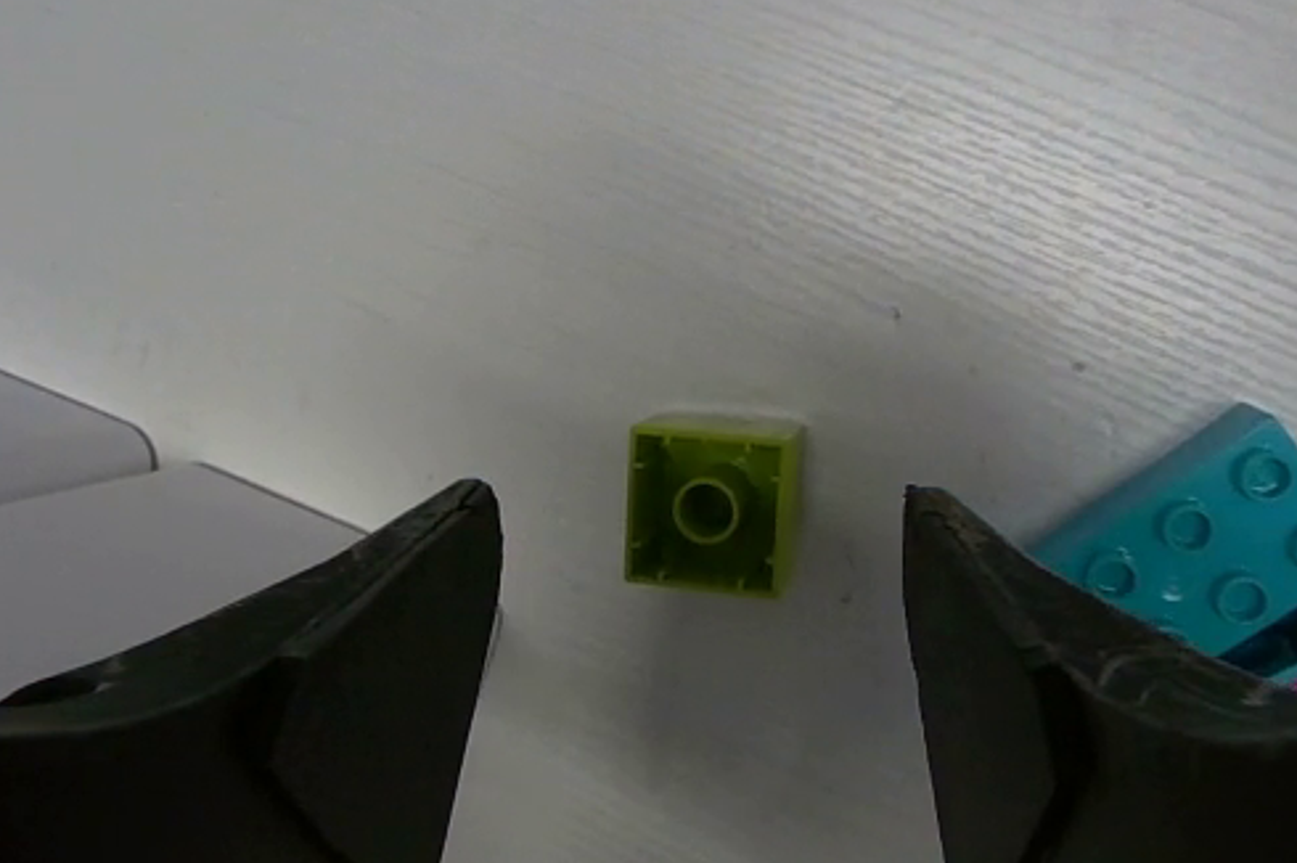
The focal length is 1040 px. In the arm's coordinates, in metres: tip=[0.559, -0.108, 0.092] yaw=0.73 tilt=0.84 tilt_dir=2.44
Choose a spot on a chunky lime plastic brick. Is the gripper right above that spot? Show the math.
Chunky lime plastic brick: pixel (715, 480)
Where the gripper would land: (751, 462)
Error right in the picture ≈ -0.007 m
Error up in the picture ≈ -0.003 m
Picture right, in the arm's axes = (cos(yaw), sin(yaw)) = (cos(0.73), sin(0.73)) = (0.745, 0.667)
Picture up, in the arm's axes = (-sin(yaw), cos(yaw)) = (-0.667, 0.745)
Move = error right * picture right + error up * picture up = -0.007 * (0.745, 0.667) + (-0.003) * (-0.667, 0.745) = (-0.003, -0.007) m
Target = tip + move = (0.559, -0.108) + (-0.003, -0.007) = (0.556, -0.115) m
Distance to move = sqrt((-0.003)^2 + (-0.007)^2) = 0.008 m
Lined up (within 0.02 m)? 0.008 < 0.02, so yes
